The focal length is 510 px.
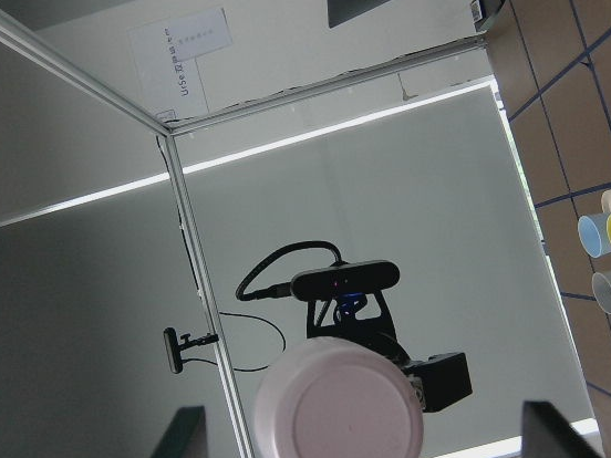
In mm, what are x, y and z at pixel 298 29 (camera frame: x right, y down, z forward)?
(-35, -987, 2548)

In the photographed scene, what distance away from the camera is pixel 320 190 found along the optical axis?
8.074 feet

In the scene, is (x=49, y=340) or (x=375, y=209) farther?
(x=49, y=340)

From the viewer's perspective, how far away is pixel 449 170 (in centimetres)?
238.4

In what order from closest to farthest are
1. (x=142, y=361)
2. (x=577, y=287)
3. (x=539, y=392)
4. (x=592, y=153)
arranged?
(x=592, y=153) < (x=577, y=287) < (x=539, y=392) < (x=142, y=361)

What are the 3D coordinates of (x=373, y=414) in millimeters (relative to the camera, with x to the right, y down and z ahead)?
(39, 107, 295)

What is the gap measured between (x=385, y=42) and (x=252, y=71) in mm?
666

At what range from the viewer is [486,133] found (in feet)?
7.765

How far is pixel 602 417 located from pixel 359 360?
1.276 meters

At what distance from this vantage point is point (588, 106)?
946 millimetres

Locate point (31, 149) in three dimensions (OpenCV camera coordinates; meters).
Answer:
(-1.399, -0.405, 2.678)

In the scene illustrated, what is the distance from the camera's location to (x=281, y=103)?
144.5 cm

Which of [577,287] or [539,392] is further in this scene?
[539,392]

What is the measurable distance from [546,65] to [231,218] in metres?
1.715

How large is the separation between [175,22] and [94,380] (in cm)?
183.0

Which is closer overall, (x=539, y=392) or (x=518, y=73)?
(x=518, y=73)

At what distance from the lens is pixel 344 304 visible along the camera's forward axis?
17.16 inches

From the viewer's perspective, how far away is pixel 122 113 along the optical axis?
3.997 feet

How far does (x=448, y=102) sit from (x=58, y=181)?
77.72 inches

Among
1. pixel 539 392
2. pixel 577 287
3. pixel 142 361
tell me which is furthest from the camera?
pixel 142 361

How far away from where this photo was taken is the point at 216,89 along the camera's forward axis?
8.489 feet

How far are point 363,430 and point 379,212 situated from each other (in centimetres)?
215.3

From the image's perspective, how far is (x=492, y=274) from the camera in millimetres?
2332
